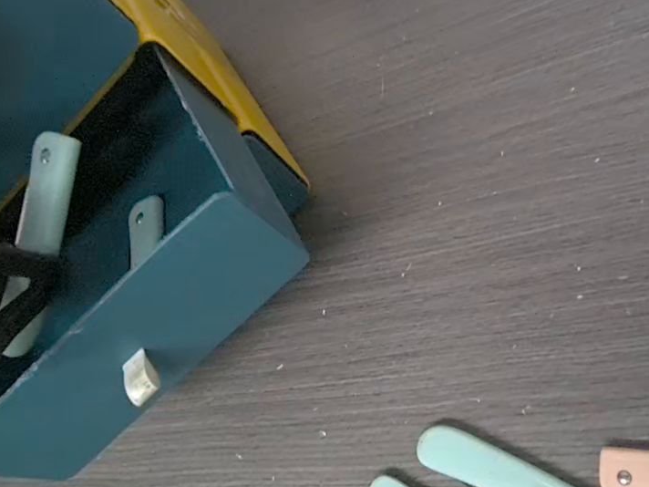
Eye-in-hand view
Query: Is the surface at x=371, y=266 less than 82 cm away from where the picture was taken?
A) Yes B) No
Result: A
